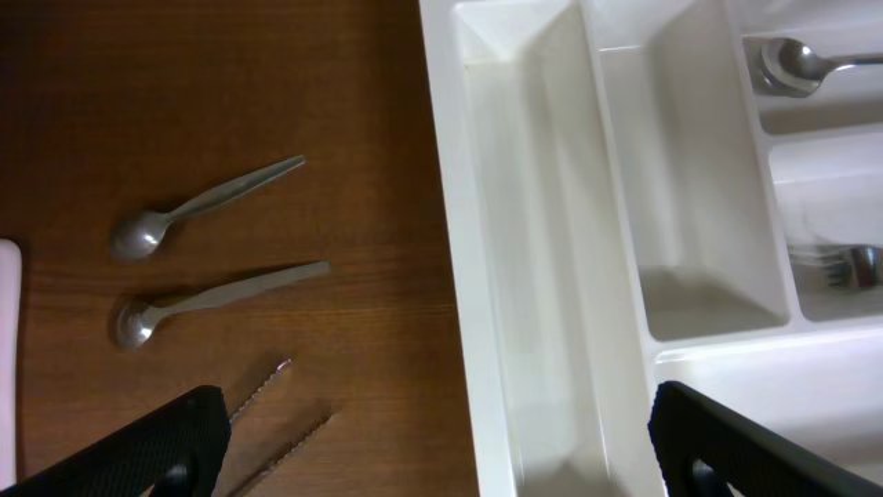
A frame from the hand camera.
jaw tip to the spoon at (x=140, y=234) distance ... 25.5 centimeters
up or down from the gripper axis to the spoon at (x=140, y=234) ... down
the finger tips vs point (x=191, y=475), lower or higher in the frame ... higher
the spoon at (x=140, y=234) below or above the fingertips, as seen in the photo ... above
